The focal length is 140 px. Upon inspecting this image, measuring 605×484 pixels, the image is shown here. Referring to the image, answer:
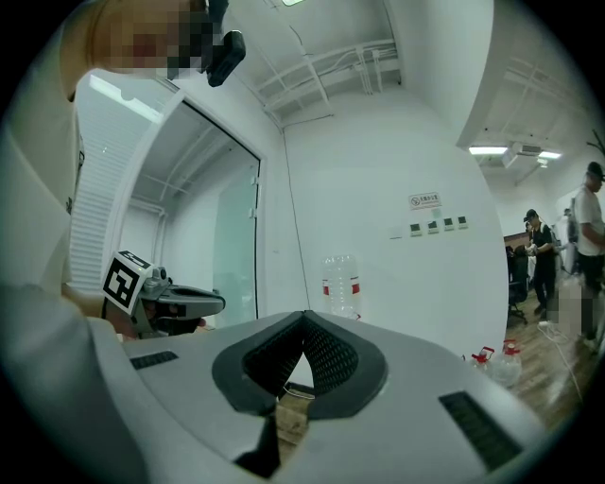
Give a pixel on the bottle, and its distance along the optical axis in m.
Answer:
[342,285], 0.842 m

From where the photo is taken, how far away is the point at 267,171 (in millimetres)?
1336

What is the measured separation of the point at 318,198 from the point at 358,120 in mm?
1031

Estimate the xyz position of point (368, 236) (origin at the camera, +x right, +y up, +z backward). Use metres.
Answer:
(0.495, 0.044, -1.042)

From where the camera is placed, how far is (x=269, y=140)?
1424 mm

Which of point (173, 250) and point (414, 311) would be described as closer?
point (414, 311)

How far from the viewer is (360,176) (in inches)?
44.60

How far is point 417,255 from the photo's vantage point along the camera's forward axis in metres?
0.866

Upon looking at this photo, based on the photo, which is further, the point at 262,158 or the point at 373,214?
the point at 262,158

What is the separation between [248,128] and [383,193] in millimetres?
1394

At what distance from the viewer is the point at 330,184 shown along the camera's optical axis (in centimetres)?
124.2

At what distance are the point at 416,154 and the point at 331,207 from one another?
0.912 metres

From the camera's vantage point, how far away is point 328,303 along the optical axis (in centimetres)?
88.8

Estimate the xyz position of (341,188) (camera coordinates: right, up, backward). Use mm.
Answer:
(335, 474, -1192)

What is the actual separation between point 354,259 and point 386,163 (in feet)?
2.953

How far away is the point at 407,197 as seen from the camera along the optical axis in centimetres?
94.5

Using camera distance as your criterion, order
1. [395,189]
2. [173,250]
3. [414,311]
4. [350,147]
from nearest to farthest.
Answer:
[414,311] → [395,189] → [350,147] → [173,250]

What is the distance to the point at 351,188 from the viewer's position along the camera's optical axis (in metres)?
1.154
